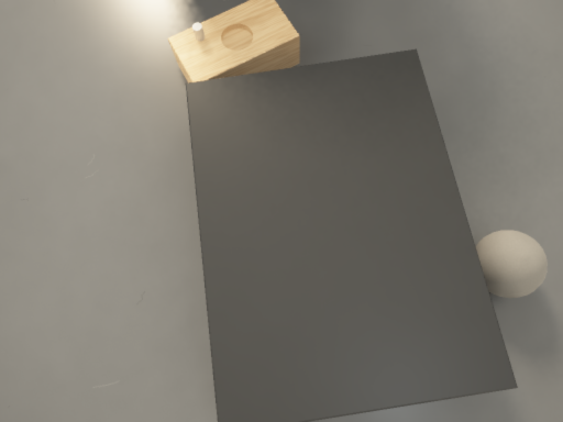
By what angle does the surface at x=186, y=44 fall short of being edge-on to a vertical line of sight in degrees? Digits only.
90

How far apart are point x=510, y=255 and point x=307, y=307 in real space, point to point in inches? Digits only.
5

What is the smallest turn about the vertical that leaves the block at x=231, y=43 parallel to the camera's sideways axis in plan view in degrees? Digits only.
29

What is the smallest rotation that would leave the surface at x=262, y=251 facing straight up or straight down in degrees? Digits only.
0

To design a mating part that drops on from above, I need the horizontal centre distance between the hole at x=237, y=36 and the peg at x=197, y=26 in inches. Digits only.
1

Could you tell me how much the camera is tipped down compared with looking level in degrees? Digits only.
72

